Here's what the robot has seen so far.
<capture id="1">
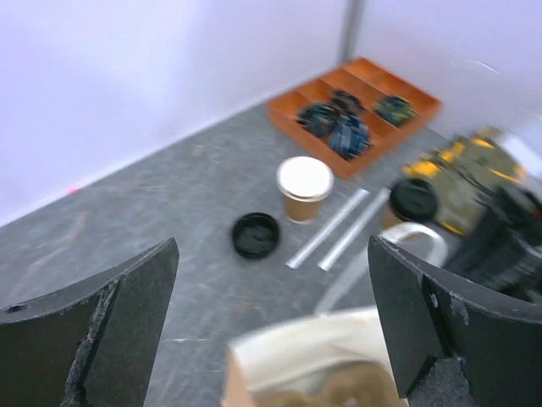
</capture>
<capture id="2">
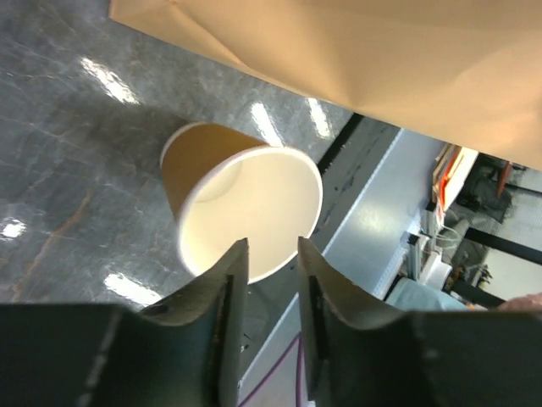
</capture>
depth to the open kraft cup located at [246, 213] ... 23 centimeters.
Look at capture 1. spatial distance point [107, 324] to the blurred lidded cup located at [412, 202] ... 54 centimeters.
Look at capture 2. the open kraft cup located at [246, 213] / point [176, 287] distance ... 11 centimeters.
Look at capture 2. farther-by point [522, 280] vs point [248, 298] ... 221 centimeters.
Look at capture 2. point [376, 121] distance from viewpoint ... 49 centimeters.
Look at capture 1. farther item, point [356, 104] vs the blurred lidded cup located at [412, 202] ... Point [356, 104].
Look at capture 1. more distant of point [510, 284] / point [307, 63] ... Point [307, 63].
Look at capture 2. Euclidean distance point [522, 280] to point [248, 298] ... 301 centimeters.
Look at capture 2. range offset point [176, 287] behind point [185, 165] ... 11 centimeters.
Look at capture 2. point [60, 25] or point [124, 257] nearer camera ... Point [60, 25].
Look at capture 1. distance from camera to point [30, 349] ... 6 centimeters.
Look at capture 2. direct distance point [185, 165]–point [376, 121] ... 38 centimeters.
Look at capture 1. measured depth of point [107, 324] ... 9 centimeters.
